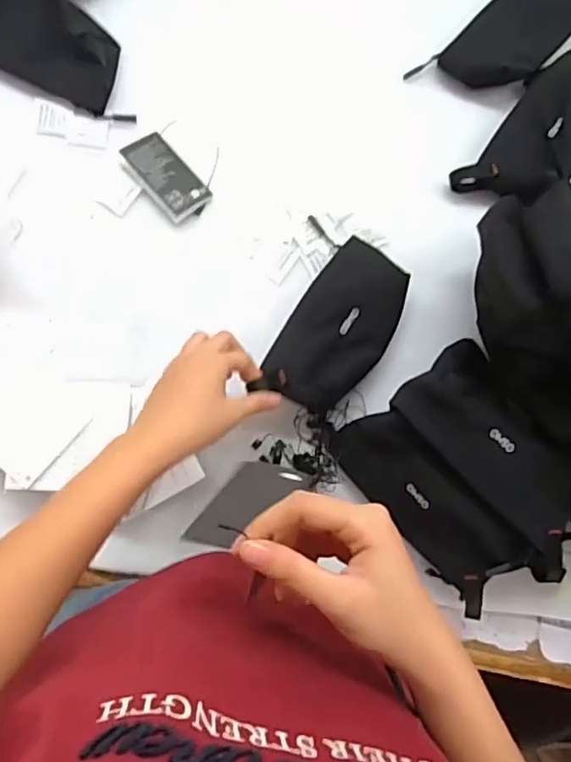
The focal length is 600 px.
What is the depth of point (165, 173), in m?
0.597
